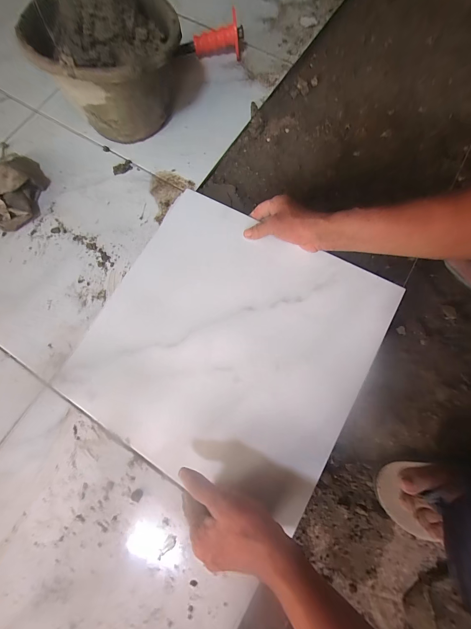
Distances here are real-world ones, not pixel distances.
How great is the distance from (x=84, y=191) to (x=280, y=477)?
572mm

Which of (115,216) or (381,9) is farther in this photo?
(381,9)

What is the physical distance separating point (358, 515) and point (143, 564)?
305mm

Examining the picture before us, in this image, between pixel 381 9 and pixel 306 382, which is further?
pixel 381 9

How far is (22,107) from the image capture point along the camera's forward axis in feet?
1.708

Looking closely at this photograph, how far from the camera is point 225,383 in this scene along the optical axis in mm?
387

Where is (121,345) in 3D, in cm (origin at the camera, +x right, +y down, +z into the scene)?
(-18.2, 4.7, 41.3)

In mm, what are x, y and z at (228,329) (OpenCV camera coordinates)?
(-12, 21, 403)

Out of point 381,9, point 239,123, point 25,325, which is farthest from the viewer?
point 381,9

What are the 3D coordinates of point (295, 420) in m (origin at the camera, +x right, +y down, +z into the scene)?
(0.078, 0.141, 0.374)

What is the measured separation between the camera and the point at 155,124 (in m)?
0.475

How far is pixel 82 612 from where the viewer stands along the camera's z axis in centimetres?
35.1

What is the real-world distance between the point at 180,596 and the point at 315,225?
50.6 cm

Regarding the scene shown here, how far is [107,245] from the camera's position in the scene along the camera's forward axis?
0.453 m

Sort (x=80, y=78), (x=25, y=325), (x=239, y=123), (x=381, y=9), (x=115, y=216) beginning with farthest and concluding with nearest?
(x=381, y=9), (x=239, y=123), (x=115, y=216), (x=25, y=325), (x=80, y=78)

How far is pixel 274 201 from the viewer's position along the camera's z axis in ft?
1.310

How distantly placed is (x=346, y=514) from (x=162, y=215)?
1.830 ft

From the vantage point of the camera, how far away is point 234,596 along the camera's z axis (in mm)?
361

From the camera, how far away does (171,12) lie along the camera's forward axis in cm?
38.4

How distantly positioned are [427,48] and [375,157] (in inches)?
14.84

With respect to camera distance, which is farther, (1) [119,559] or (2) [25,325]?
(2) [25,325]

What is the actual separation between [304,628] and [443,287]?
0.505 metres

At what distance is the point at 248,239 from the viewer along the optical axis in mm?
430
